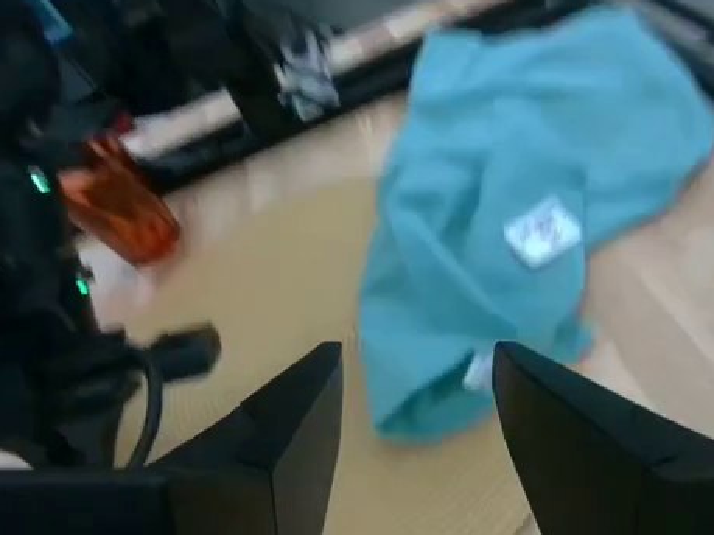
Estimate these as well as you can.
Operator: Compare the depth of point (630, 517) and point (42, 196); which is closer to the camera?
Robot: Point (630, 517).
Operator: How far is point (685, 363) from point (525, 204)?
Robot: Roughly 13.5 centimeters.
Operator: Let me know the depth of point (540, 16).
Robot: Roughly 54.2 centimeters.
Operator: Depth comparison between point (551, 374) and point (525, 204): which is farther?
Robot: Point (525, 204).
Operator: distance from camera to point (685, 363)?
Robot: Roughly 28.7 centimeters.
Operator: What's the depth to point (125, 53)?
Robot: Roughly 237.1 centimeters.
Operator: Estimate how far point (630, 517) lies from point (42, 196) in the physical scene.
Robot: Roughly 28.6 centimeters.
